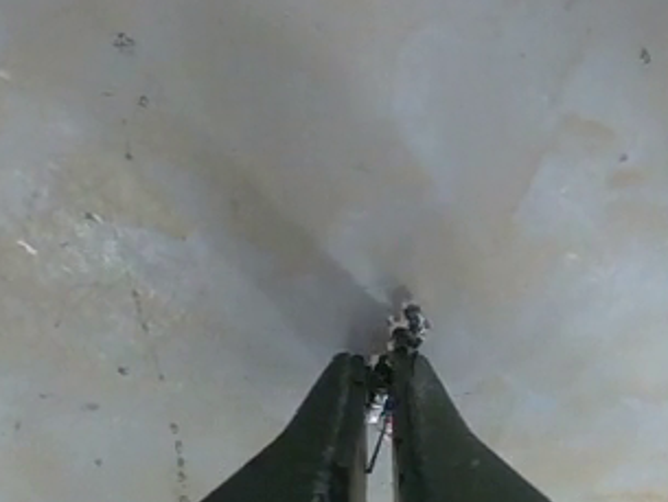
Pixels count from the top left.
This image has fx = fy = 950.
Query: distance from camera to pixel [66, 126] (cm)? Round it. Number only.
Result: 14
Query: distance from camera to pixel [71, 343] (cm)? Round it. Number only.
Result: 15
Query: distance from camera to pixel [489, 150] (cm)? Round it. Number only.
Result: 14
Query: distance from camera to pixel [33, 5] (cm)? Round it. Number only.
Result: 13
